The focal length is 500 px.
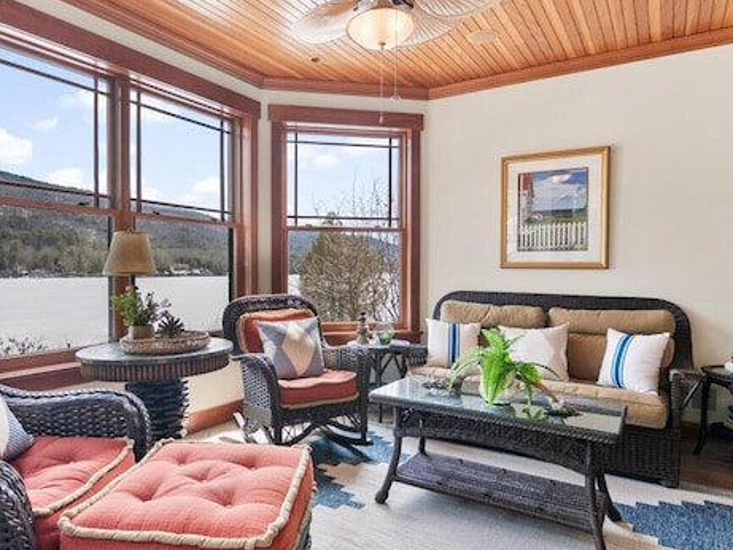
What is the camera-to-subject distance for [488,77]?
4331mm

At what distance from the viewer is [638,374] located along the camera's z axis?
316 cm

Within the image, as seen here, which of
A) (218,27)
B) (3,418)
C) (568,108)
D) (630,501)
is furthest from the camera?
(568,108)

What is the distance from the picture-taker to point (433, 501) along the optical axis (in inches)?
100

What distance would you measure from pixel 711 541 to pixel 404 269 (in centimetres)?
291

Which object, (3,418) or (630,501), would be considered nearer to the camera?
(3,418)

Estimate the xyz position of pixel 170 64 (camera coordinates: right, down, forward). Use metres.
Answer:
(-1.39, -1.49, 3.51)

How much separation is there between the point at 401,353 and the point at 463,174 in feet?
5.64

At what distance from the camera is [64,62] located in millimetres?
2963

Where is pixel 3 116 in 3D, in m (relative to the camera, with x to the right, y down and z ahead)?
(-2.01, -0.88, 2.68)

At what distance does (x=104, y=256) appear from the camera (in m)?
3.17

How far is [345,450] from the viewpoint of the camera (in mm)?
3227

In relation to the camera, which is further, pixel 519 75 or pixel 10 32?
pixel 519 75

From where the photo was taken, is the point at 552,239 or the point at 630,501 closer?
the point at 630,501

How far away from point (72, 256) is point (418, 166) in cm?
294

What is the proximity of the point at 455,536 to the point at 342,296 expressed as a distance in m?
2.56

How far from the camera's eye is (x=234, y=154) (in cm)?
417

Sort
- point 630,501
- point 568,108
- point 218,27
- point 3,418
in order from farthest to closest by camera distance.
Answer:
1. point 568,108
2. point 218,27
3. point 630,501
4. point 3,418

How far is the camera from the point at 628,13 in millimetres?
3295

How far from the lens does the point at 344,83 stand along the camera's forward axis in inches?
173

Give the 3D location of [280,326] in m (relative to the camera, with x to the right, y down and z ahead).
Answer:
(-0.58, 0.35, 3.32)

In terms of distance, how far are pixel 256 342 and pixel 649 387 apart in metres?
2.49

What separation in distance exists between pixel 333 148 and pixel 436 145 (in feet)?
3.07
